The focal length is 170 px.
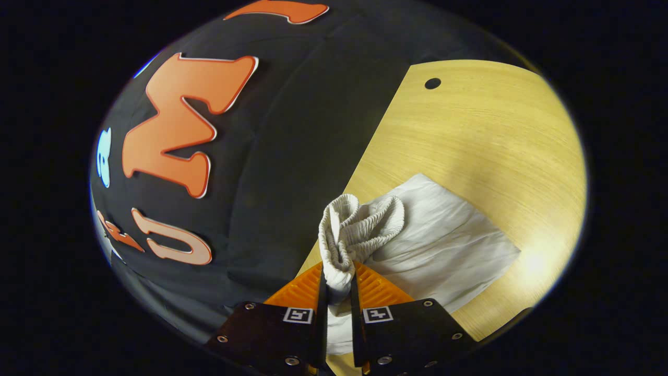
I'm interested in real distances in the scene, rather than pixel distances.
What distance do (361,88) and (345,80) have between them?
0.057 meters

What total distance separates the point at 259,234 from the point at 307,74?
506 millimetres

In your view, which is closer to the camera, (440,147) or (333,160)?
(440,147)

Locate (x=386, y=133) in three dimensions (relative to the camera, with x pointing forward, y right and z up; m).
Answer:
(0.439, 0.147, 0.192)

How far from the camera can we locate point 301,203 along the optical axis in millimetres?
474

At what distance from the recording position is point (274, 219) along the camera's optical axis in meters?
0.455

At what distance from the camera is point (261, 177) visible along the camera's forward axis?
36.8cm

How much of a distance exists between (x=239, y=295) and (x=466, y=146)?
39.13 inches

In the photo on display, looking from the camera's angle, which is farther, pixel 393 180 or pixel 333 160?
pixel 333 160

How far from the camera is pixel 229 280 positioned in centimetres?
48.2

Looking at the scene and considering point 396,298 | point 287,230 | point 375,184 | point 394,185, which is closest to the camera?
point 396,298

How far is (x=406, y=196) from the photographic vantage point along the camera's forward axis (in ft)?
0.868

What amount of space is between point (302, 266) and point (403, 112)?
0.761m

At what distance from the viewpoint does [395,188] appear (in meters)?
0.298

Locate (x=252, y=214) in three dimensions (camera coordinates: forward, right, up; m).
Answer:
(0.409, -0.226, -0.068)

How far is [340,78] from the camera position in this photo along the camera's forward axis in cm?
31.8

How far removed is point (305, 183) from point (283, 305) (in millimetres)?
389

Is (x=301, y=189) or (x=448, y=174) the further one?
(x=301, y=189)

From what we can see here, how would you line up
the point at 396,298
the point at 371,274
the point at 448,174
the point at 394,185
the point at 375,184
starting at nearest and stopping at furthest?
the point at 396,298
the point at 371,274
the point at 448,174
the point at 394,185
the point at 375,184

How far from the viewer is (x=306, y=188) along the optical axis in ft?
1.486

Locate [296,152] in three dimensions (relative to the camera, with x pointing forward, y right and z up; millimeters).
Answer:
(381, -93, 108)

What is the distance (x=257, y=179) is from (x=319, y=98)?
0.860 ft

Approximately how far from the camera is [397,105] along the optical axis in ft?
1.403
